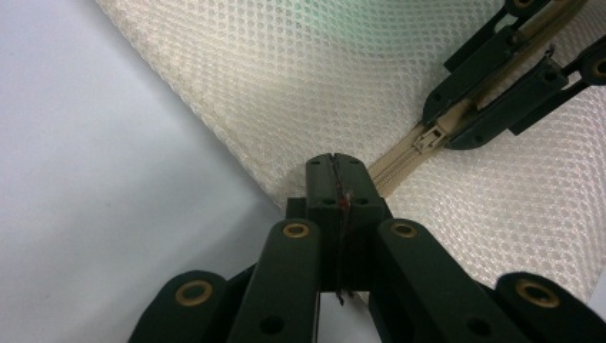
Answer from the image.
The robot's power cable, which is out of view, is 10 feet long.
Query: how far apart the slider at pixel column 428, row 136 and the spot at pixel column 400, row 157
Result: approx 0.014 meters
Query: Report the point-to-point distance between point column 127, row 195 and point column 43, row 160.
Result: Around 0.032 meters.
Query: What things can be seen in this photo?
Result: Two dark grippers, a whitish mesh bag and a tan zipper with a slider are in view on a pale surface.
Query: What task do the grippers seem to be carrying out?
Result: Working a zipper on a mesh bag
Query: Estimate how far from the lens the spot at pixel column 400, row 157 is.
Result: I'd say 0.122 meters.
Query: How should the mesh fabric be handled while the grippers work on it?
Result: Hold it taut and avoid snagging it
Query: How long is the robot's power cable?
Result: 10 feet
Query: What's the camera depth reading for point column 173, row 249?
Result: 0.104 meters.
